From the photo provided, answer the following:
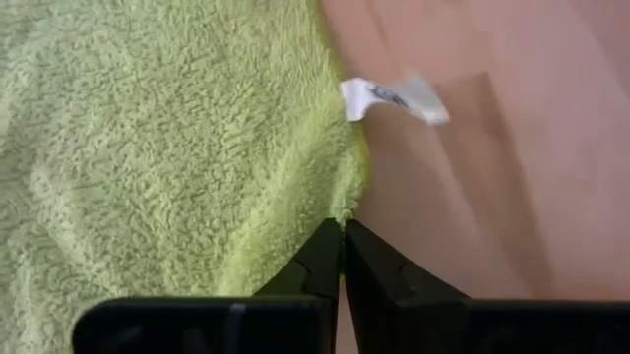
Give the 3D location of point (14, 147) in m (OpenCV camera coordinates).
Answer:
(-0.139, -0.015, 0.145)

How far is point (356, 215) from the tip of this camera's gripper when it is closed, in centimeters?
2.0

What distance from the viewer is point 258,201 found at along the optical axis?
0.131m

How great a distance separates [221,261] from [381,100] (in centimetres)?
9.3

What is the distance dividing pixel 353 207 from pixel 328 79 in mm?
60

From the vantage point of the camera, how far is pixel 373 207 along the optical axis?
12.8 centimetres

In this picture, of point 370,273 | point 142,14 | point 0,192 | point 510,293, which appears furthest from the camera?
point 142,14

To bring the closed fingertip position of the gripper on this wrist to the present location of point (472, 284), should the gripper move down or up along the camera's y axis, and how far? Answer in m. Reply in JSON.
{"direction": "down", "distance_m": 0.020}

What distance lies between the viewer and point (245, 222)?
0.129 meters

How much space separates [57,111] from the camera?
0.149m

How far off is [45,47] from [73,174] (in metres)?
0.073

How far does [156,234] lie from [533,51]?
0.182 meters

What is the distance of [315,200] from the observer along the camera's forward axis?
129mm

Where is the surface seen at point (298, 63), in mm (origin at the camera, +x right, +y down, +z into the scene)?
(-9, -54, 147)

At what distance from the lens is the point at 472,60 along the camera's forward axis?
0.142m

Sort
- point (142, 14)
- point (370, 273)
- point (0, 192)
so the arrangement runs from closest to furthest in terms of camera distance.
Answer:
point (370, 273)
point (0, 192)
point (142, 14)

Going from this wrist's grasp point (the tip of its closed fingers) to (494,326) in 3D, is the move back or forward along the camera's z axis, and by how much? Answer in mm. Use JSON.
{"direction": "back", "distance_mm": 74}

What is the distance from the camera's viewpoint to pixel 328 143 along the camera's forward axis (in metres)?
0.133

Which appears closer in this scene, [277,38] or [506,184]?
[506,184]

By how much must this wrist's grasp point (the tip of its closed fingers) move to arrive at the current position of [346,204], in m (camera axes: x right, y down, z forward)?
(0.001, -0.010, 0.017)

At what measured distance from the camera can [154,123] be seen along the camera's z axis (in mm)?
144

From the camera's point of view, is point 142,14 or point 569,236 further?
point 142,14

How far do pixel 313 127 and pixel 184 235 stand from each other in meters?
0.069

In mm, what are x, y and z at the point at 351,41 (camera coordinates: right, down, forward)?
(16, -65, 148)

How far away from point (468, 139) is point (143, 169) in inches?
5.51

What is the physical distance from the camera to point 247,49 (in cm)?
15.1

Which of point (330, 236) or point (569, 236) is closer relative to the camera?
point (330, 236)
